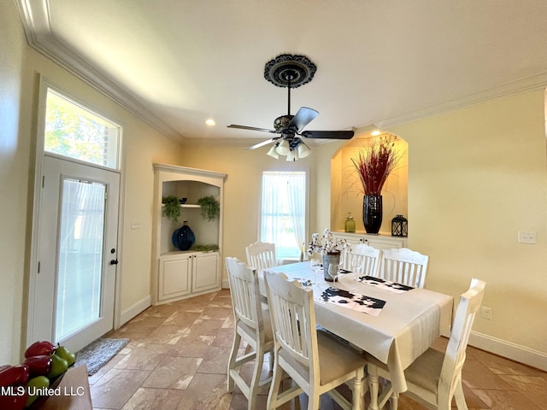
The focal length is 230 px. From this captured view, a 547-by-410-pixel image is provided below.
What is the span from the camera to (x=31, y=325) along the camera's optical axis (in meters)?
1.82

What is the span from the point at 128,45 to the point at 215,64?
2.28 feet

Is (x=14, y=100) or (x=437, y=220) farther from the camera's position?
(x=437, y=220)

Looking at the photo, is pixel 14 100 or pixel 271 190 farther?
pixel 271 190

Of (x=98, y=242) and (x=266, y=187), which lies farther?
(x=266, y=187)

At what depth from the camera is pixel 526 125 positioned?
2.30 m

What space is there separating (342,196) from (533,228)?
235cm

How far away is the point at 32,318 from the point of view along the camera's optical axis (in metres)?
1.83

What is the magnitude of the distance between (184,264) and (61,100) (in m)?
2.57

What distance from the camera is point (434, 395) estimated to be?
4.16 feet

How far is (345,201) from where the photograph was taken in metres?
4.14

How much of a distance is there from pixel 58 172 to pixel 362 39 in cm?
280

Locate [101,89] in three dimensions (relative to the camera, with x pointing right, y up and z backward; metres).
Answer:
(-1.85, 1.24, -2.45)

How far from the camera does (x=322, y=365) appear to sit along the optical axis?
4.54 feet

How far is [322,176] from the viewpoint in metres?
4.12

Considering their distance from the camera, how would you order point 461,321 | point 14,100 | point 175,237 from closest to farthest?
point 461,321 → point 14,100 → point 175,237

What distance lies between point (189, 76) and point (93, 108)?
3.52 feet

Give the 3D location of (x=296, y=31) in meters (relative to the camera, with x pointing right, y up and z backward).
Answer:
(0.17, 1.28, -1.68)

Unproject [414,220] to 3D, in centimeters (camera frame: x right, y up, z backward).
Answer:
(189, -21, -304)

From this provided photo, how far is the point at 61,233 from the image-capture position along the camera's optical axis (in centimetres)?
209

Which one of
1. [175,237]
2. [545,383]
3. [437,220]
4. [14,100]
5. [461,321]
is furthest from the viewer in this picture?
[175,237]

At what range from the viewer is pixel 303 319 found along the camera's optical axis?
1.29m

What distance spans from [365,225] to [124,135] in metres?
3.61
